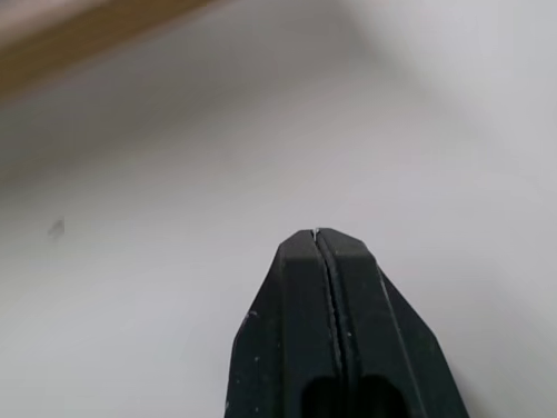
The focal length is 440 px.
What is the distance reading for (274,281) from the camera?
0.245 ft

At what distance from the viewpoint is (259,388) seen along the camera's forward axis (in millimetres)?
59

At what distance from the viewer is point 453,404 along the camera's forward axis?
58 mm

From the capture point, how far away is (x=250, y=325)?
68 mm

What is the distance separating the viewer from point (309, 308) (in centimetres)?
6.6

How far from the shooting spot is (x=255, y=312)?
0.070 metres
